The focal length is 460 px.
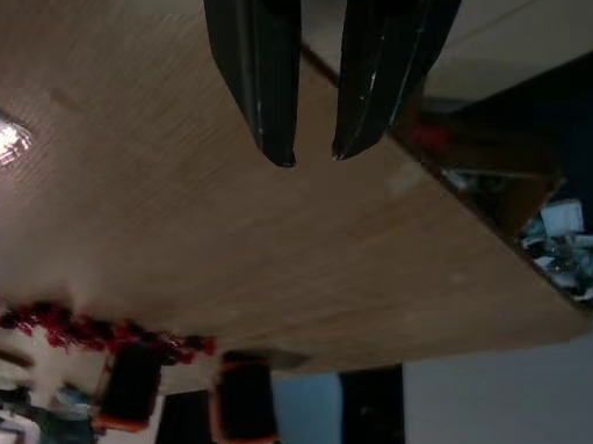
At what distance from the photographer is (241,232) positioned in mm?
267

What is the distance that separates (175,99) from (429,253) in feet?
0.59

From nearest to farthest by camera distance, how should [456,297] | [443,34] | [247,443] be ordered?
1. [443,34]
2. [456,297]
3. [247,443]

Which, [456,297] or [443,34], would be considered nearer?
[443,34]

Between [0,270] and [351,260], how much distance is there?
267 millimetres

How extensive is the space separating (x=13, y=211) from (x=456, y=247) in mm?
253

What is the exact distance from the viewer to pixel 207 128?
187 millimetres

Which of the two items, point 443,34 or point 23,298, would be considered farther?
point 23,298

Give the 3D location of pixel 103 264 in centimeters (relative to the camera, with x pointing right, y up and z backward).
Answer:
(-13.6, -3.0, -32.1)

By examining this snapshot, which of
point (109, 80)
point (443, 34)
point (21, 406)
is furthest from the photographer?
point (21, 406)

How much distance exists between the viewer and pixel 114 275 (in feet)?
1.11

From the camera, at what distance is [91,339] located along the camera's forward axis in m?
0.48

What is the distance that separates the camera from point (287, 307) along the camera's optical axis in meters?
0.40

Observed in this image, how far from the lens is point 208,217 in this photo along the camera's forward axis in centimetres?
25.2

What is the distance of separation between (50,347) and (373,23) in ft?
1.88

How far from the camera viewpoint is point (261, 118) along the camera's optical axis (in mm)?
82

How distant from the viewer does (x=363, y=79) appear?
0.08 metres

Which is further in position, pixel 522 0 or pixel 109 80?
pixel 522 0

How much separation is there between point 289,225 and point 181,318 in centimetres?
23.0

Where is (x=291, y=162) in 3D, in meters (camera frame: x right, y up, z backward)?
(-0.001, 0.012, -0.094)

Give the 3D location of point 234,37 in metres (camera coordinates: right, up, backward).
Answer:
(-0.009, 0.028, -0.069)

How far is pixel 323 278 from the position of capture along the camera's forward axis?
33.1 centimetres

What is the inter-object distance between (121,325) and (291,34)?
456 mm
